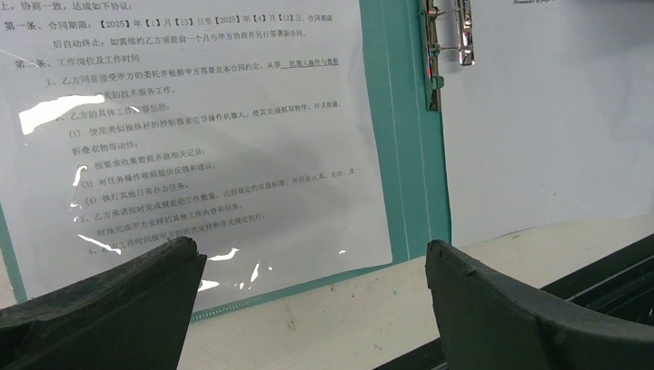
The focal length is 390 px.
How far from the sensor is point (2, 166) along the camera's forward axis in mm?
190

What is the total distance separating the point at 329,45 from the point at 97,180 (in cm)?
15.5

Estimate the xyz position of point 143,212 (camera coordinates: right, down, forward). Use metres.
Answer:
(-0.102, 0.015, 0.215)

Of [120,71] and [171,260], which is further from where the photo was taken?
[120,71]

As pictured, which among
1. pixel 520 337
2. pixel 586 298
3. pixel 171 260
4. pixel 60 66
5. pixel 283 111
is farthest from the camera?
pixel 586 298

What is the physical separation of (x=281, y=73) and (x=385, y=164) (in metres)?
0.092

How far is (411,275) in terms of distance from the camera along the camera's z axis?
0.290 m

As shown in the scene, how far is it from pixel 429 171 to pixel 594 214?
7.72 inches

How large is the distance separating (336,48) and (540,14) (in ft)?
0.600

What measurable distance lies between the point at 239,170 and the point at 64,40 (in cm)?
10.8

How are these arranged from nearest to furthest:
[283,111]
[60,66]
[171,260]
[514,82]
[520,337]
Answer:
[520,337] → [171,260] → [60,66] → [283,111] → [514,82]

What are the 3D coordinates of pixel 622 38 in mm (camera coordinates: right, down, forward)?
(266, -132, 358)

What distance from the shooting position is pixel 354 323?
27.5 cm

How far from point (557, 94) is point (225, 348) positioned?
1.066 feet

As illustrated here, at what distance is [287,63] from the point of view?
239 mm

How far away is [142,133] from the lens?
0.696 feet

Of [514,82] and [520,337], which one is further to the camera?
[514,82]

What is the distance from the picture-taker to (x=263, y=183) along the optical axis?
0.240 meters

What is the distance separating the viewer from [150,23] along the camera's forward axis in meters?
0.209

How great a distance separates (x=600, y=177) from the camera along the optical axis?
1.193 ft

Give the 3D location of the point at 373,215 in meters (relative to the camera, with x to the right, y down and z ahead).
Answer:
(0.032, 0.021, 0.268)

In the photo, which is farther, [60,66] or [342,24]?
[342,24]

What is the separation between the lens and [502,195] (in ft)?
1.035
